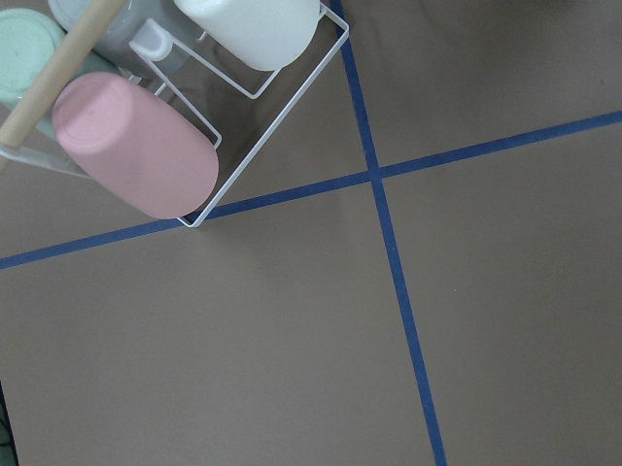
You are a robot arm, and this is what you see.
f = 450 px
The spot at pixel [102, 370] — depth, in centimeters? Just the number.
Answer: 42
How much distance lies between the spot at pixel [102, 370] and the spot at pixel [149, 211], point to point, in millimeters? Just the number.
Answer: 191
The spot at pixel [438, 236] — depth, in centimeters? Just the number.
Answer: 39
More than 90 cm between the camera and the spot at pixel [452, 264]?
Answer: nope
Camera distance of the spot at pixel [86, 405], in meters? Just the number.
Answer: 0.43
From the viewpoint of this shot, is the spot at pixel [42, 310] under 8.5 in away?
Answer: nope
